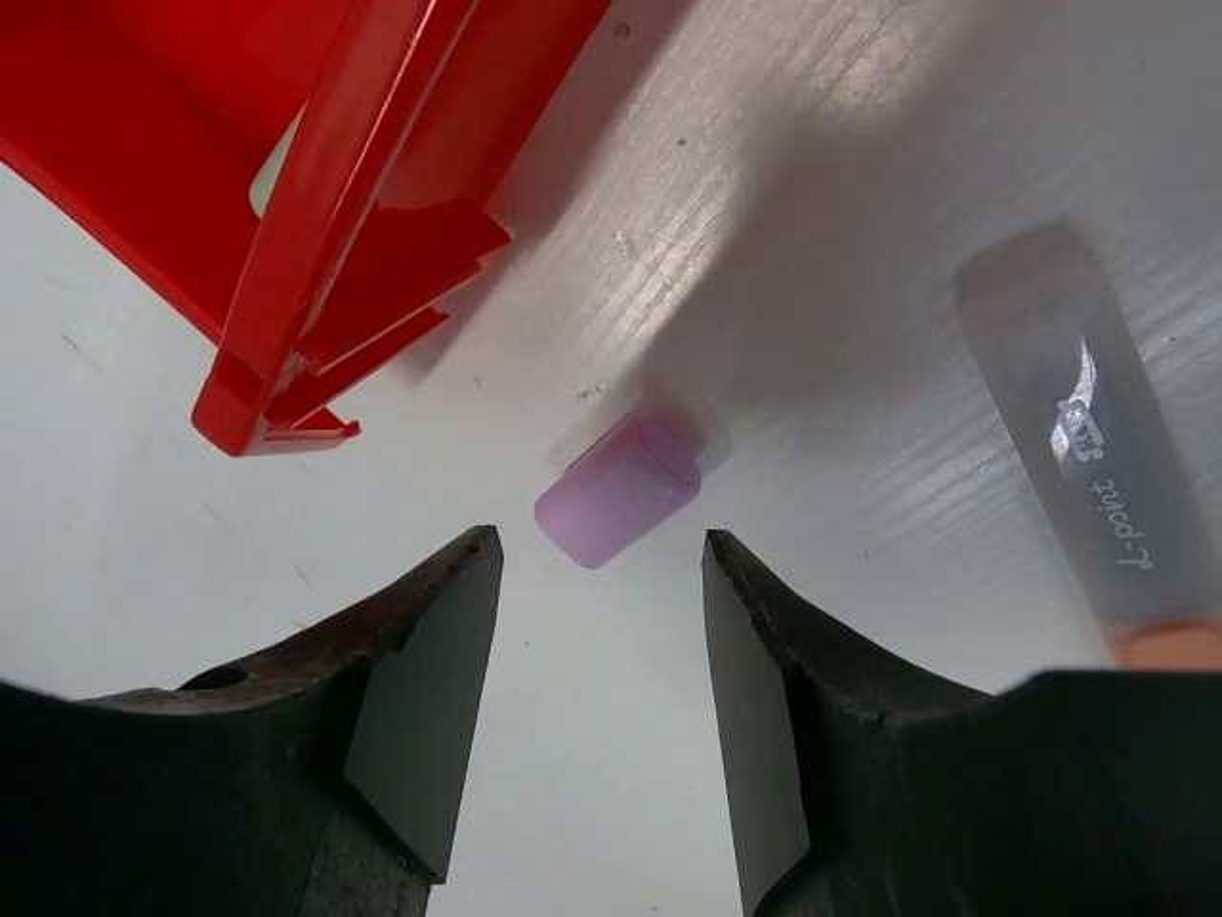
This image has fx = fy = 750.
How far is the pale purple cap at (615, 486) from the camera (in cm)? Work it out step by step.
Actual size ≈ 2.3 cm
Endpoints: (590, 451), (648, 532)
Apparent size = √((648 - 590)² + (532 - 451)²) = 100 px
Depth = focal length · actual size / apparent size = 750 · 2.3 / 100 = 17.2 cm
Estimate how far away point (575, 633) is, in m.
0.223
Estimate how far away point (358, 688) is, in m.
0.075
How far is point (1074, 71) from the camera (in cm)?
11.8
